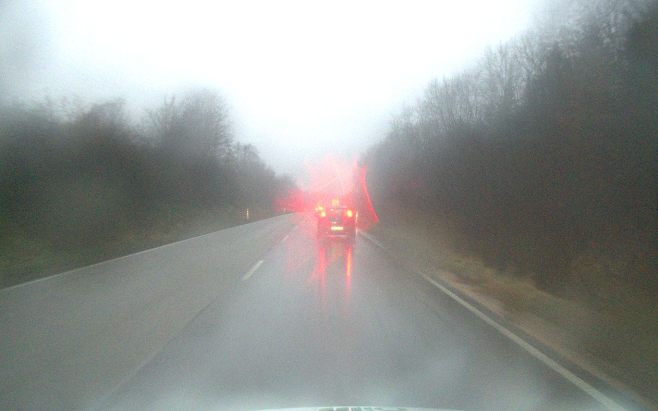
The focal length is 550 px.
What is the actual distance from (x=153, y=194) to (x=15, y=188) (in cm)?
1637

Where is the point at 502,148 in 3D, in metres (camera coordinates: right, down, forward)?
(7.09, -2.16, 23.34)

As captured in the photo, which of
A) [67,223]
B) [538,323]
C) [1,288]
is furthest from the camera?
[67,223]

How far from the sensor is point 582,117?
37.2 meters

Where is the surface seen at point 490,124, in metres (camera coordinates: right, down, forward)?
(7.66, -3.65, 27.21)

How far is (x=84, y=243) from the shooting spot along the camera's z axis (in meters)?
19.5

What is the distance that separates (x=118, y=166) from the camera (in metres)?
27.6

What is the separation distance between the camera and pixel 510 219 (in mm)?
21912

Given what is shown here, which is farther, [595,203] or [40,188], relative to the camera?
[40,188]

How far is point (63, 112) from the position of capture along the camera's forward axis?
2410cm

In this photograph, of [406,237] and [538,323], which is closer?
[538,323]

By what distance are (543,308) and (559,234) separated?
26.3ft

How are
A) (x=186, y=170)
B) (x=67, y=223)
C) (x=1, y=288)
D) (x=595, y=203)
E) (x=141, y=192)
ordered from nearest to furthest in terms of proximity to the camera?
(x=1, y=288), (x=595, y=203), (x=67, y=223), (x=141, y=192), (x=186, y=170)

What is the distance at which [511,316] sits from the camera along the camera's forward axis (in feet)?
25.7

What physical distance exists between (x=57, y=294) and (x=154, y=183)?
1071 inches

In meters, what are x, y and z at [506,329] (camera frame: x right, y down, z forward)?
(2.18, 1.55, 7.02)

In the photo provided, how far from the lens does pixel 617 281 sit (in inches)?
602

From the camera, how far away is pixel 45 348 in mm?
5790

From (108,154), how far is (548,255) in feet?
67.1

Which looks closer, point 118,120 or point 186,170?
point 118,120

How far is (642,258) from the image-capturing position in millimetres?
14287

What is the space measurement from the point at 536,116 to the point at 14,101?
18.7 metres

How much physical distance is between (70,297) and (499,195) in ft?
57.3
